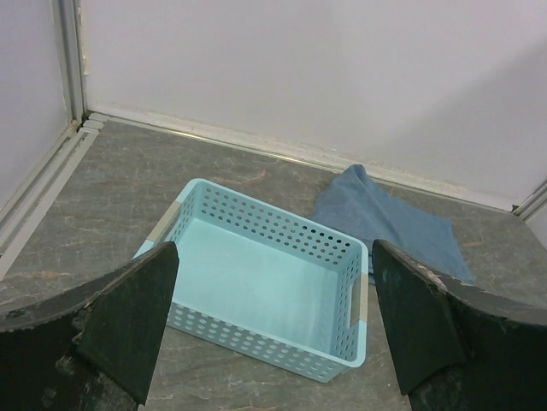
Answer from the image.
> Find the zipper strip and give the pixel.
not in view
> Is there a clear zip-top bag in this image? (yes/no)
no
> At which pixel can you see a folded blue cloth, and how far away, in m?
(x=390, y=223), 0.666 m
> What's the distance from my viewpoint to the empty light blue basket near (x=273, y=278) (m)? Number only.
0.525
